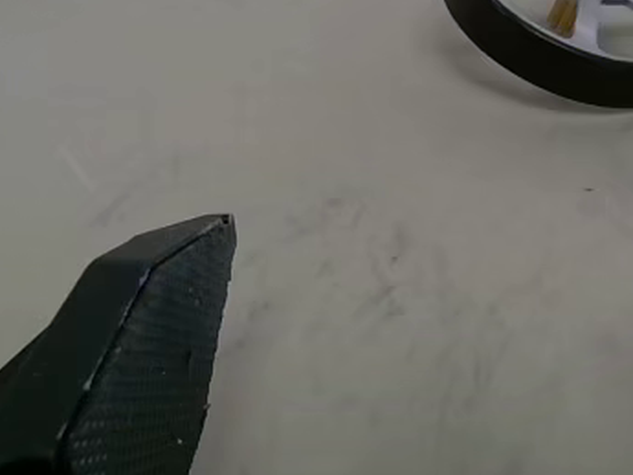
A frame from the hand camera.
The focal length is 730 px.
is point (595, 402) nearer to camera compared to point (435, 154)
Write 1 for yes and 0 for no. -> 1
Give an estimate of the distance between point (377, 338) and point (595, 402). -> Somewhere around 4.0 cm.
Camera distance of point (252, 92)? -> Looks like 19.9 cm.
